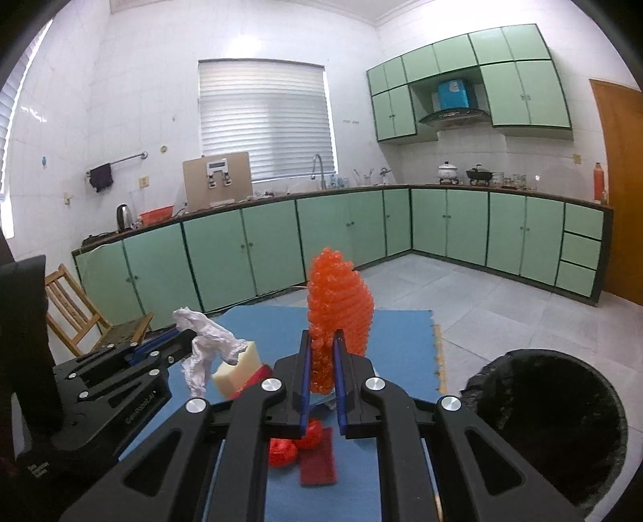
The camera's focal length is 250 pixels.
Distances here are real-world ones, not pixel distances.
- the spot at pixel (334, 312)–the spot at pixel (430, 100) distance: 3.27 m.
- the spot at pixel (439, 107) distance from viewpoint: 2.21 m.
- the spot at pixel (221, 258) to the spot at pixel (161, 178) straight line: 0.97 m.
- depth diff the spot at pixel (342, 94) - the spot at pixel (161, 178): 0.67 m.
- nearer item, the spot at pixel (430, 100) vs the spot at pixel (334, 312): The spot at pixel (334, 312).
